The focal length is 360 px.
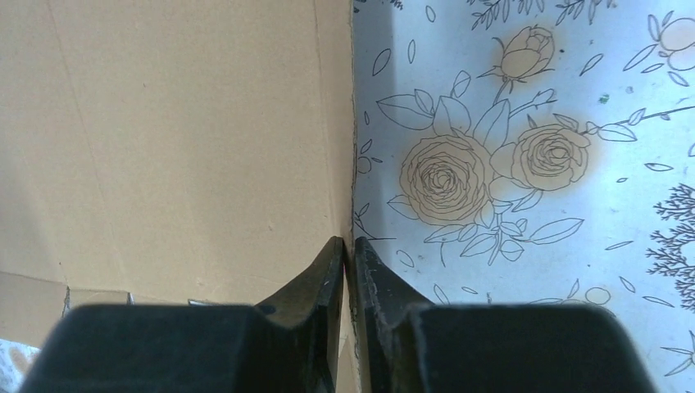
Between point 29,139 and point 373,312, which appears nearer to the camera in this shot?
point 373,312

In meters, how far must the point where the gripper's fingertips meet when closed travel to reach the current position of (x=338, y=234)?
0.03

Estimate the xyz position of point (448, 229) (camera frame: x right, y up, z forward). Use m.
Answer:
(0.044, -0.013, 0.160)

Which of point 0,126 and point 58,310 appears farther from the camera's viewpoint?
point 58,310

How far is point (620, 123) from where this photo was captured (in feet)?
0.41

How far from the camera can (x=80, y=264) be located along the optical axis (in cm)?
27.4

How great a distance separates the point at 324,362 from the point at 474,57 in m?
0.12

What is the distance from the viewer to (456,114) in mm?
145

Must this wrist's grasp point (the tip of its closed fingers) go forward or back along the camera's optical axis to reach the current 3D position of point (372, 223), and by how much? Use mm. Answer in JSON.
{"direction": "forward", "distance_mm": 24}

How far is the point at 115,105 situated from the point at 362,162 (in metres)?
0.16

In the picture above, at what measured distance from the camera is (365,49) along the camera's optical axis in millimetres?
151

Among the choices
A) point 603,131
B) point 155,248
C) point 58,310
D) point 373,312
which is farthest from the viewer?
point 58,310

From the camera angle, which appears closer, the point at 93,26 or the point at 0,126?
the point at 93,26

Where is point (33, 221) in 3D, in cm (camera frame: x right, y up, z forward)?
(-25.0, -1.7, 27.6)

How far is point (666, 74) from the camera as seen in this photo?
0.12 meters

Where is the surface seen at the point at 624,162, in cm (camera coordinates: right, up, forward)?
(10.0, 1.4, 12.7)

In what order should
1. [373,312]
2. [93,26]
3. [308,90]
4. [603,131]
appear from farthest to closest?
1. [93,26]
2. [308,90]
3. [603,131]
4. [373,312]

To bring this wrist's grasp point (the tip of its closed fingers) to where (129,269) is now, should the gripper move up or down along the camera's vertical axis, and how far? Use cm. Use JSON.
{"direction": "down", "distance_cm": 3.2}

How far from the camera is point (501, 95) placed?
5.38 inches

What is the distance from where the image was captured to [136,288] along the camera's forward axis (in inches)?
10.20

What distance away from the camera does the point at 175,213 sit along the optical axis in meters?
0.22

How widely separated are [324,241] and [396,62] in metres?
0.09

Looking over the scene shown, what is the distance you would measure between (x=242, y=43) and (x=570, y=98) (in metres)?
0.14

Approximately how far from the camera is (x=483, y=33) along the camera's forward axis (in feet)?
0.44

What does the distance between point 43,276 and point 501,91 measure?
36.8 cm

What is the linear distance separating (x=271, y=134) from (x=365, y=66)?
58 mm

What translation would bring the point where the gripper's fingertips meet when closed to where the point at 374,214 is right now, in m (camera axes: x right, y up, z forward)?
(0.012, 0.012, 0.022)
